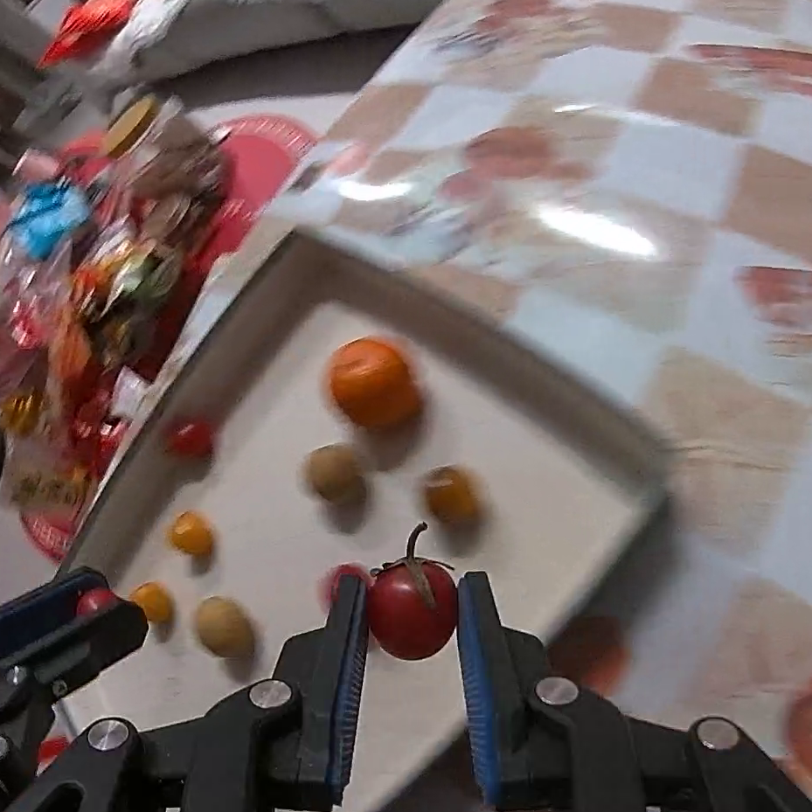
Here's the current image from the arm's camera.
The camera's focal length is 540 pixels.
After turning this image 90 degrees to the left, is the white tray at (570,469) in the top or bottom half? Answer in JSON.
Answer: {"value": "top"}
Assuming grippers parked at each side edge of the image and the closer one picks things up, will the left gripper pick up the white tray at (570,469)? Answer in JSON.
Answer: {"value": "no"}
